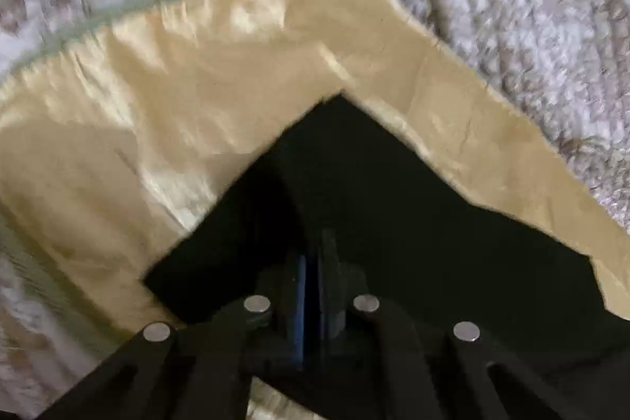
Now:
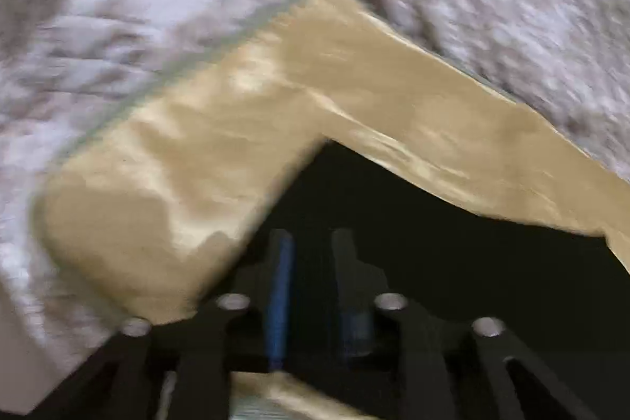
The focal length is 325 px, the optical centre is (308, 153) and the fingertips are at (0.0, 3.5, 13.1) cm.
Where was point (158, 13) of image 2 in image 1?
out of view
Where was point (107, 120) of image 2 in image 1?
[78, 34]
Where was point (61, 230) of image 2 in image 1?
out of view
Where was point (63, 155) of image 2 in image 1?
[17, 66]
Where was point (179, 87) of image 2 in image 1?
[168, 11]
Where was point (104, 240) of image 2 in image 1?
[47, 176]
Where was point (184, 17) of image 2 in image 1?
out of view
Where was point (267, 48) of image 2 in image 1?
out of view
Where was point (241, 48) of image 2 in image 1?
out of view
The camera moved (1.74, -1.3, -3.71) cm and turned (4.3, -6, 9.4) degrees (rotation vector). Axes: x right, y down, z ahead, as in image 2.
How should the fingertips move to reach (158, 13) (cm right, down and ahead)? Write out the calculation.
Match in image 1: out of view, so can't triangulate
Depth by eye ≈ 21.3 cm
Right of the camera ≈ -11.5 cm
Down from the camera ≈ -10.7 cm
From the fingertips = (right, down, depth) − fingertips = (-11.5, -10.7, 21.3) − (0.0, 3.5, 13.1) = (-11.5, -14.2, 8.2) cm
Between the fingers? no
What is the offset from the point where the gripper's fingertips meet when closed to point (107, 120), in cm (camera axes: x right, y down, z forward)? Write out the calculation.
Match in image 1: (78, 34)
Lens distortion: too large to triangulate
Depth by eye ≈ 19.6 cm
Right of the camera ≈ -14.1 cm
Down from the camera ≈ -2.3 cm
From the fingertips = (right, down, depth) − fingertips = (-14.1, -2.3, 19.6) − (0.0, 3.5, 13.1) = (-14.1, -5.8, 6.5) cm
Between the fingers? no
